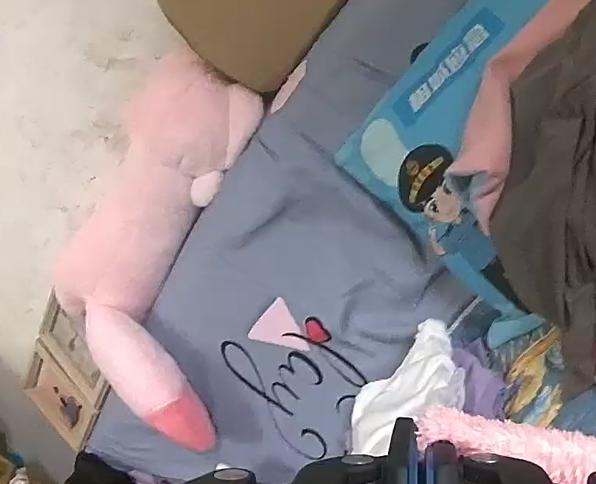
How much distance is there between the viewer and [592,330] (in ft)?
1.577

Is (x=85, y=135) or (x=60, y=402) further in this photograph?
(x=60, y=402)

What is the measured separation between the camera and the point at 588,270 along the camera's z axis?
0.500 metres

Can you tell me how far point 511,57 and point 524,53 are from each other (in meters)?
0.015

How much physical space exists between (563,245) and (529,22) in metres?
0.276

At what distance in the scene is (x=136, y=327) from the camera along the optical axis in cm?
104.7

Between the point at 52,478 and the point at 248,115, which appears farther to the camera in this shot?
the point at 52,478

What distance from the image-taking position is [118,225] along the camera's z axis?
1.042 m

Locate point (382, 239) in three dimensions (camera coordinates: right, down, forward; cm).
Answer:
(12.6, -0.4, 84.9)

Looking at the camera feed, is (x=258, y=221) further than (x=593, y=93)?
Yes

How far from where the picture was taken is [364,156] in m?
0.788

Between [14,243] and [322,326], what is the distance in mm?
841

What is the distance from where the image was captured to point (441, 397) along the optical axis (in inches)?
24.61

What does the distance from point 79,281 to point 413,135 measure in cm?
72.7

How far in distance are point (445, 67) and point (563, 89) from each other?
204 millimetres

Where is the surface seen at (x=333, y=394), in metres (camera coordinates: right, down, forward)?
(0.056, 0.258, 0.957)

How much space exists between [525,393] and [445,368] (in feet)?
0.393

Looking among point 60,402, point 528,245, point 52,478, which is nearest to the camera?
point 528,245

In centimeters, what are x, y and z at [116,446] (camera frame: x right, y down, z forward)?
(-44.3, 45.9, 124.7)

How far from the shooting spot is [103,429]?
1.264 metres

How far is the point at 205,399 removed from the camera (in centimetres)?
107.7

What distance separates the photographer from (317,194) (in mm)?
865

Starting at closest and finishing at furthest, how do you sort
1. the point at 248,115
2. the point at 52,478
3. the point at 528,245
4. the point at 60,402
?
the point at 528,245
the point at 248,115
the point at 60,402
the point at 52,478
